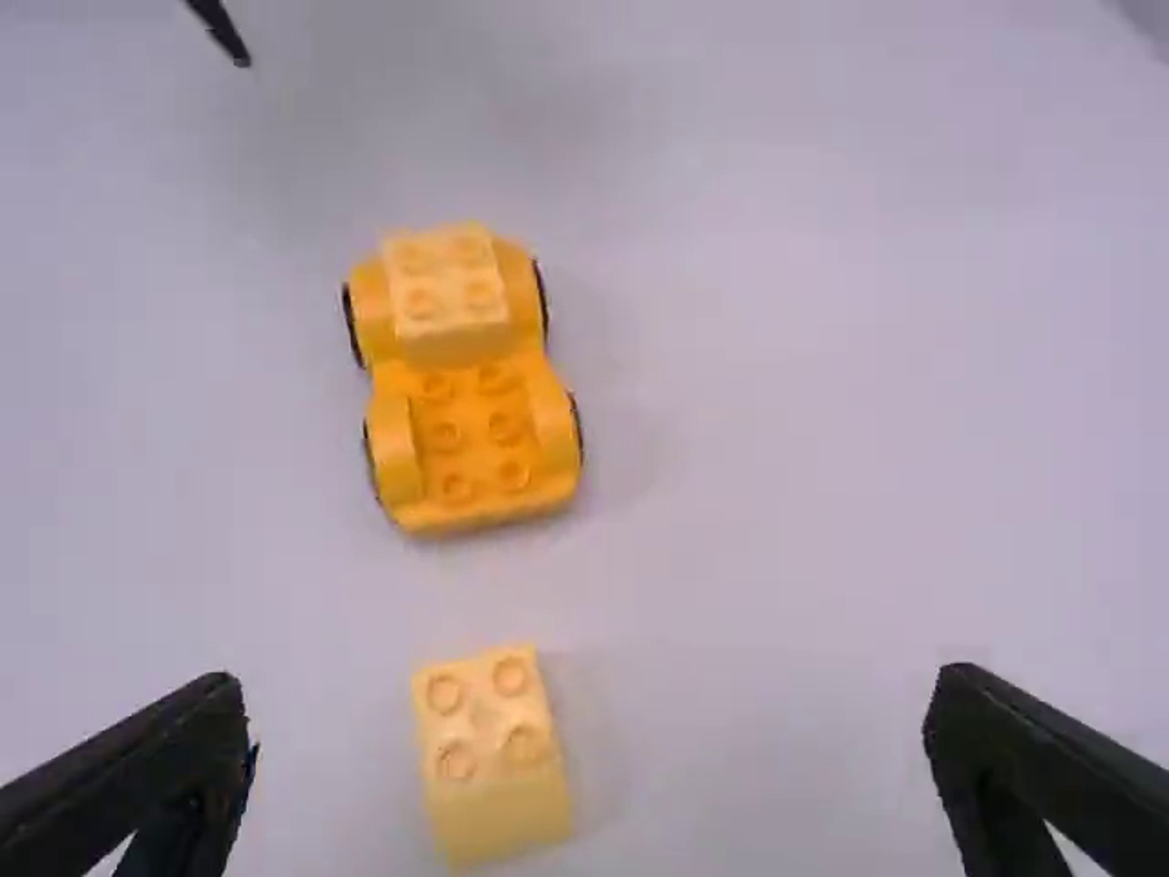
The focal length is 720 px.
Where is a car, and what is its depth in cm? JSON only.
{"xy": [473, 441], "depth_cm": 19.9}
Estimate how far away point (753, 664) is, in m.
0.20
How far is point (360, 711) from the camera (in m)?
0.19
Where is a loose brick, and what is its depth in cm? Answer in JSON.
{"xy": [488, 755], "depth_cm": 16.8}
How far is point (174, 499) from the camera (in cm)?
20.8
